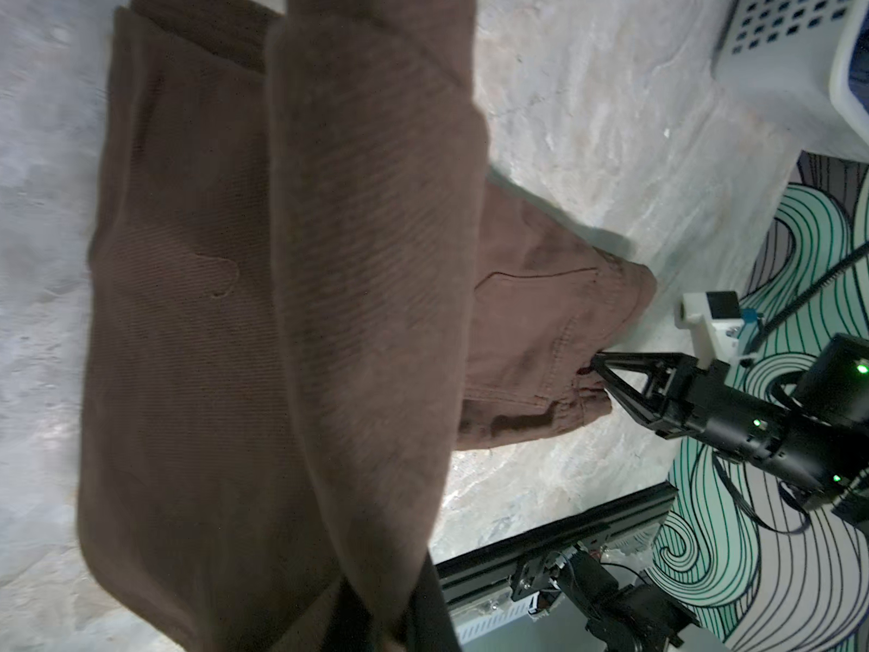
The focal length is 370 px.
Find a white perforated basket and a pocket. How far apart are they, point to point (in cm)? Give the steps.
White perforated basket: pixel (788, 46), depth ≈ 30.2 cm
Pocket: pixel (527, 308), depth ≈ 31.5 cm
Gap in the image plane ≈ 29.1 cm
Depth gap = 31.5 − 30.2 = 1.3 cm
Total distance = √(gap in the image plane² + depth gap²) = √(29.1² + 1.3²) = 29.1 cm
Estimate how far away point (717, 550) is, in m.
0.632
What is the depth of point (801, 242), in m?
0.548
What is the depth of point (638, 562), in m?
0.682
